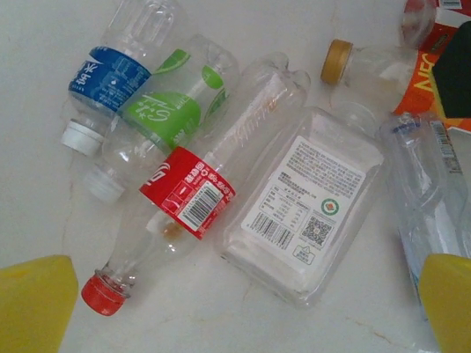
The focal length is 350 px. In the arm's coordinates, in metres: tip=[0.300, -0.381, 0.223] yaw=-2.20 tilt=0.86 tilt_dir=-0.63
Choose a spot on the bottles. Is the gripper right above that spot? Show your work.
Bottles: pixel (298, 197)
Going straight down, the gripper lands at: (248, 287)
Offset right in the image ≈ 0.039 m
Offset up in the image ≈ 0.060 m
Image right, in the arm's axes = (cos(yaw), sin(yaw)) = (cos(-2.20), sin(-2.20)) = (-0.589, -0.808)
Image up, in the arm's axes = (-sin(yaw), cos(yaw)) = (0.808, -0.589)
Move = offset right * image right + offset up * image up = 0.039 * (-0.589, -0.808) + 0.060 * (0.808, -0.589) = (0.026, -0.067) m
New position = tip + move = (0.300, -0.381) + (0.026, -0.067) = (0.326, -0.448) m
Length of the move = sqrt(0.026^2 + (-0.067)^2) = 0.072 m
Lined up (within 0.02 m)? 0.072 >= 0.02, so no
